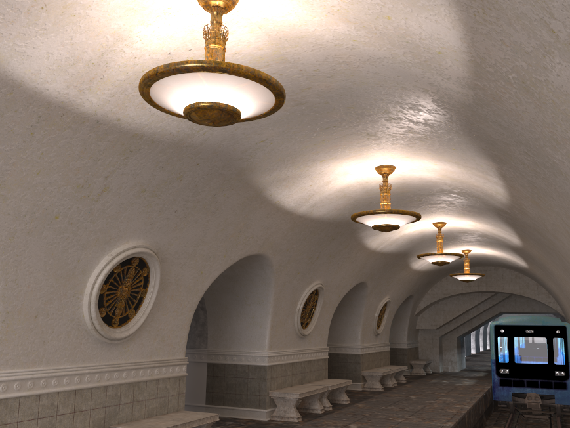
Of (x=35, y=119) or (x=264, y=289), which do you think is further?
(x=264, y=289)

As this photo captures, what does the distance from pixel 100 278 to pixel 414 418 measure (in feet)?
23.6

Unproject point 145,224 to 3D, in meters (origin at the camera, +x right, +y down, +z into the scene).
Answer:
(-1.63, 0.12, 6.82)

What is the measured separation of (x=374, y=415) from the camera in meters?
11.4

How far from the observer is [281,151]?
23.9 ft

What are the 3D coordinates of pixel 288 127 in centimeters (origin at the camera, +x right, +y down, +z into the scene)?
(5, -100, 669)

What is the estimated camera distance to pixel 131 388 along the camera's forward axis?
718cm

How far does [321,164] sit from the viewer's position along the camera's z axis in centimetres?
805

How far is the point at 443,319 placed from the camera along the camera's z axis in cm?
2248

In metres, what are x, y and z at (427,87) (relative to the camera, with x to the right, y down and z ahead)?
(1.25, -1.11, 5.12)

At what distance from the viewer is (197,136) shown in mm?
6216

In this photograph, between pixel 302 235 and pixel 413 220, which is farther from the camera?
pixel 302 235

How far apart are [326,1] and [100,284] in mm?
4003

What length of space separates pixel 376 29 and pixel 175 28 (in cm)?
155

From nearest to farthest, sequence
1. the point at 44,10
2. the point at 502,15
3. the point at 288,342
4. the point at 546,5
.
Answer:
the point at 546,5
the point at 502,15
the point at 44,10
the point at 288,342

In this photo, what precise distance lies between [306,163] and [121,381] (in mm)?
3639

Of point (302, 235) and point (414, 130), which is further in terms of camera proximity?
point (302, 235)

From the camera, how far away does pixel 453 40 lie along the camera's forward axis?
3.87 meters

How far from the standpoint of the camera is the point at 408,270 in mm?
17491

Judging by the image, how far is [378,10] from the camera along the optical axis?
13.0 ft

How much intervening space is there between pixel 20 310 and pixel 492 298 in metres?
20.2

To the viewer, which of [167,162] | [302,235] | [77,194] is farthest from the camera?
[302,235]

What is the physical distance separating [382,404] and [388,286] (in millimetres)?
4748
